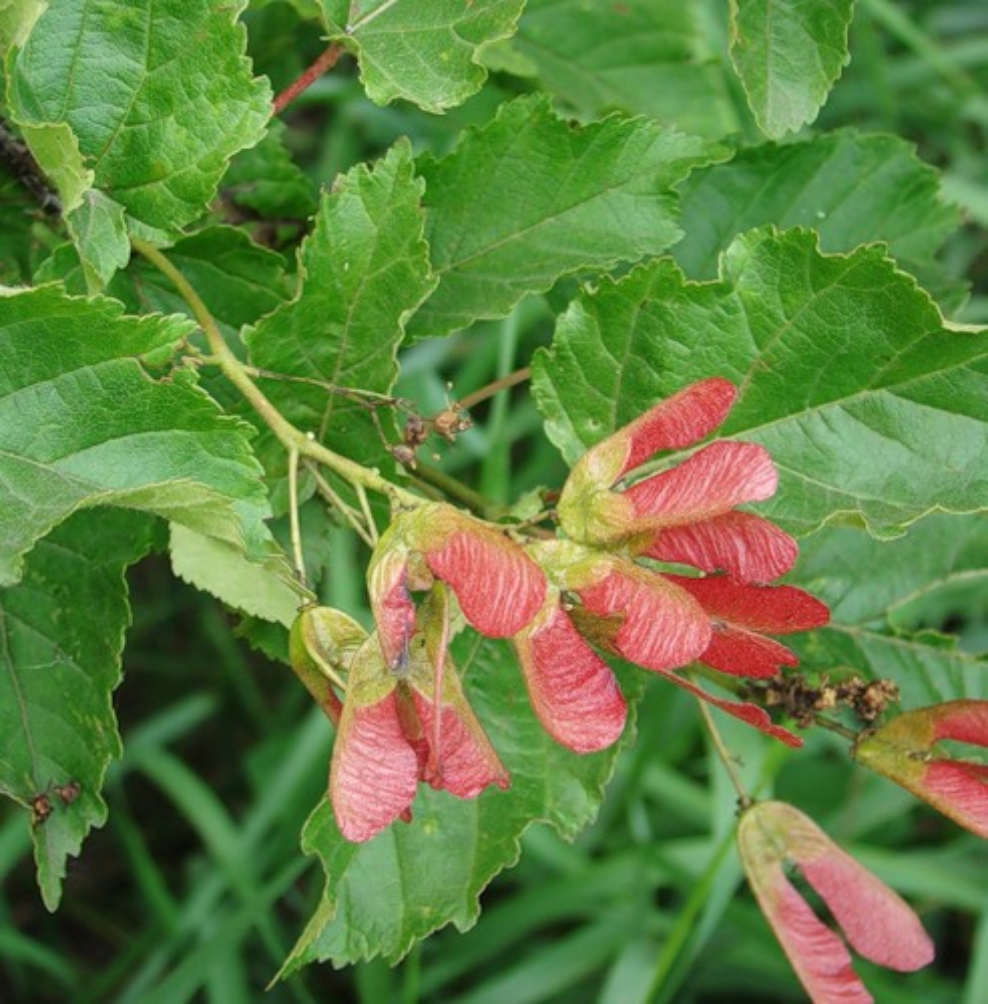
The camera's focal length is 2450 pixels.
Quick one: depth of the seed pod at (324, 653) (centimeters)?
30.2 centimeters
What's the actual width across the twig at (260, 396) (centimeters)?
0.2 centimeters
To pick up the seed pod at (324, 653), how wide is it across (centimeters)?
0.8 centimeters
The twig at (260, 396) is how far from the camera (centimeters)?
32.8 centimeters
